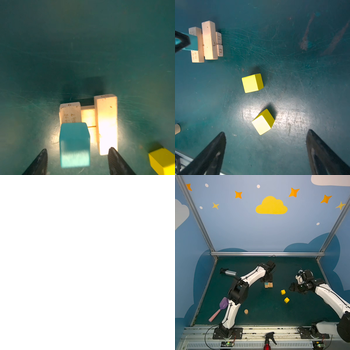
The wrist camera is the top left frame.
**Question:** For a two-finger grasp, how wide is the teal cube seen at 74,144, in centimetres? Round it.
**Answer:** 3

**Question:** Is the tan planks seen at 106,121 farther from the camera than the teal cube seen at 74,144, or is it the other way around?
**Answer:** tan planks

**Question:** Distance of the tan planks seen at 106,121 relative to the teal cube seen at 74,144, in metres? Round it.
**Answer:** 0.05

